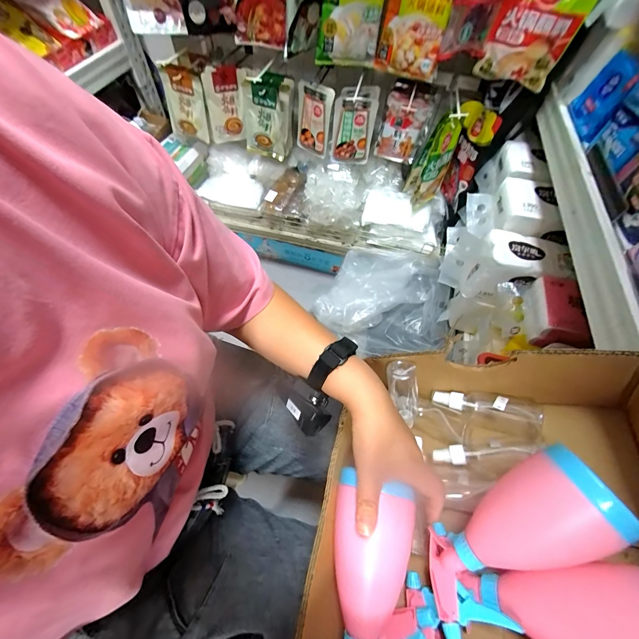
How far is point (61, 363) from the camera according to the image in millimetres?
167

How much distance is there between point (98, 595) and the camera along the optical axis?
7.09 inches

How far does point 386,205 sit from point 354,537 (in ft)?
3.127

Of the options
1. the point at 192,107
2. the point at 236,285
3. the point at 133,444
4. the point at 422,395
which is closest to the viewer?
the point at 133,444

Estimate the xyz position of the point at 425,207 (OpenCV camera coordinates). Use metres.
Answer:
(0.345, -0.364, 0.965)

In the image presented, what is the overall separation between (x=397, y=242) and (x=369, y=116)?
1.220ft

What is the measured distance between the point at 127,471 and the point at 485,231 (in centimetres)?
79.6

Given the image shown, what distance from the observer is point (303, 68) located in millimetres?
1001

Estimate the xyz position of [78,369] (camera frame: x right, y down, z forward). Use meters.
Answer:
(-0.142, 0.030, 0.174)

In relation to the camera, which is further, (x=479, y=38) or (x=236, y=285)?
(x=479, y=38)

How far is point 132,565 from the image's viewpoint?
0.662 ft

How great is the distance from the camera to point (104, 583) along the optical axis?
7.10 inches

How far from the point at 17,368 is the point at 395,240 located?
0.983 m

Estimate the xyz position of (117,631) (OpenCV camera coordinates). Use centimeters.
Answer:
(-21.1, 32.7, 30.9)

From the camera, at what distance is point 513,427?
38.4 centimetres

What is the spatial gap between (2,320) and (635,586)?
1.524 feet

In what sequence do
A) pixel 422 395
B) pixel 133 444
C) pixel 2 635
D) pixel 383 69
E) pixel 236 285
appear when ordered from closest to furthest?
pixel 2 635, pixel 133 444, pixel 236 285, pixel 422 395, pixel 383 69

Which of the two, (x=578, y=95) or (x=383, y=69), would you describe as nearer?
(x=578, y=95)

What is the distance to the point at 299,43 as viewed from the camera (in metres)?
0.731

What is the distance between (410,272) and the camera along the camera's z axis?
959 millimetres

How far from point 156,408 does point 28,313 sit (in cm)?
9.1

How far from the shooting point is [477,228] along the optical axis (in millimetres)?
743

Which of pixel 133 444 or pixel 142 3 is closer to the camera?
pixel 133 444
